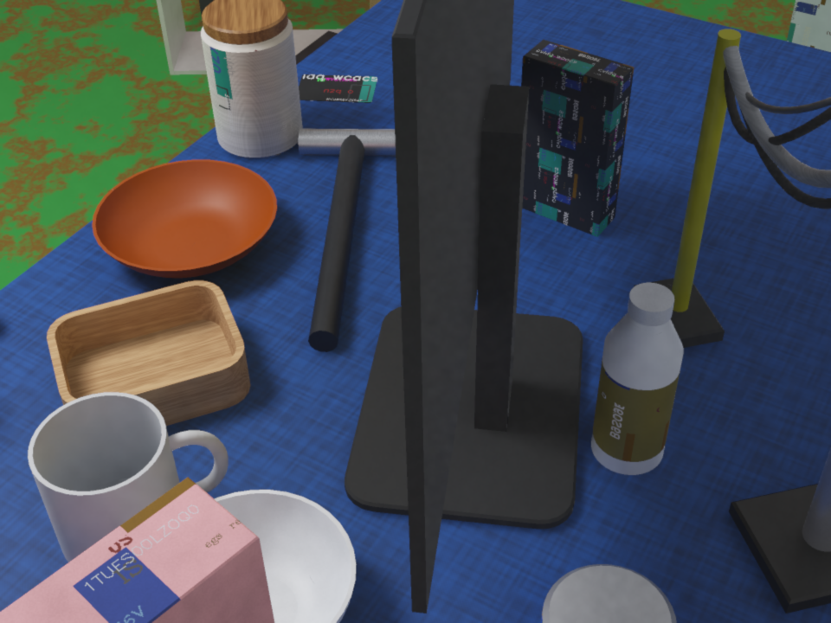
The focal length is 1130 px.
The real-world distance between the point at (344, 372) and the hammer near (339, 219) is approximately 176 millimeters.
Measured from the camera, the closer of the point at (191, 128) and the tray near (155, 351) is the tray near (155, 351).
The image puts the box near (574, 135) at a depth of 1000 millimeters.
The estimated depth of the hammer near (339, 219) from the camera is 1040 millimeters.
